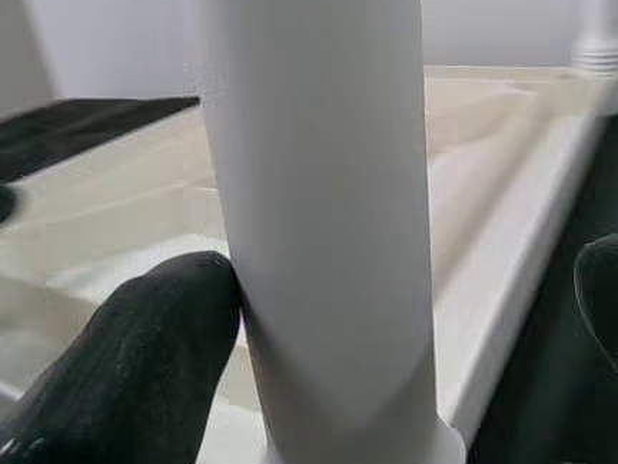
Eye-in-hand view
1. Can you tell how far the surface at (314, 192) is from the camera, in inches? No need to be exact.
3 inches
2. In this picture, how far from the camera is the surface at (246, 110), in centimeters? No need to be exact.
8 centimeters
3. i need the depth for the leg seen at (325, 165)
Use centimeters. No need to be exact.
8 centimeters
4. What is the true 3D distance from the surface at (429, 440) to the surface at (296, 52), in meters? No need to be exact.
0.07 meters
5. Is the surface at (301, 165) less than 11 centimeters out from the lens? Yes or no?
Yes
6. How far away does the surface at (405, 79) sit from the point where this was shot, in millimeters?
79 millimeters
